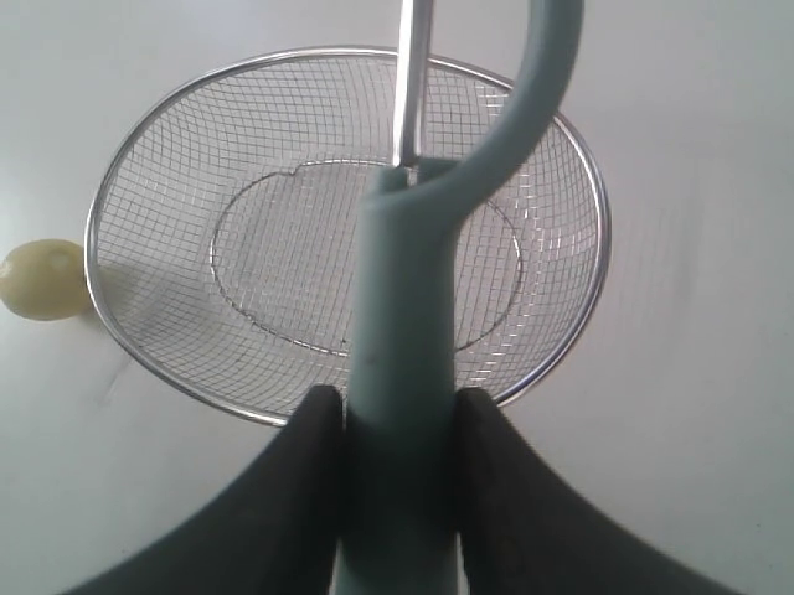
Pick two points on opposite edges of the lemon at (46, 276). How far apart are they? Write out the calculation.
True span ~ 5.5 cm
Edges: (46, 239), (48, 321)
Apparent span = sqrt((48 - 46)**2 + (321 - 239)**2) = 82 px
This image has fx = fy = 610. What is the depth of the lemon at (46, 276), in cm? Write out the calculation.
Distance from the camera = focal length * true span / apparent span = 610 * 5.5 / 82 = 40.9 cm
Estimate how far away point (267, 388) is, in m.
0.36
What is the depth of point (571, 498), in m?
0.08
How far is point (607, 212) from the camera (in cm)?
28.1
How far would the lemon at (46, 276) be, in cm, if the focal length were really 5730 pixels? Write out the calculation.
Distance from the camera = focal length * true span / apparent span = 5730 * 5.5 / 82 = 384.3 cm
